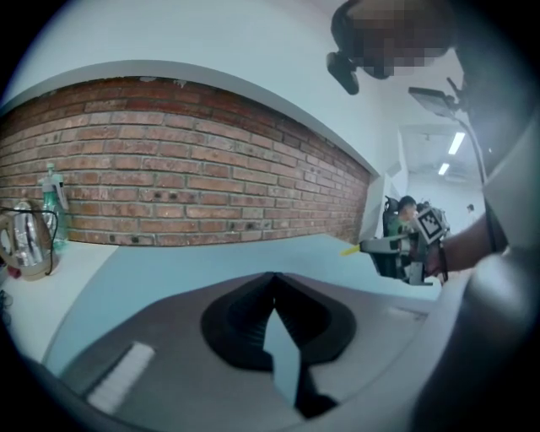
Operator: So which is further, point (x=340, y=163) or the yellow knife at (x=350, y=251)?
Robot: point (x=340, y=163)
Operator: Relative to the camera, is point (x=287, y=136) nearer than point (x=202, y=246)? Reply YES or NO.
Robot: NO
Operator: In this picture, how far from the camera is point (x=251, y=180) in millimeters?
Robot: roughly 571 mm
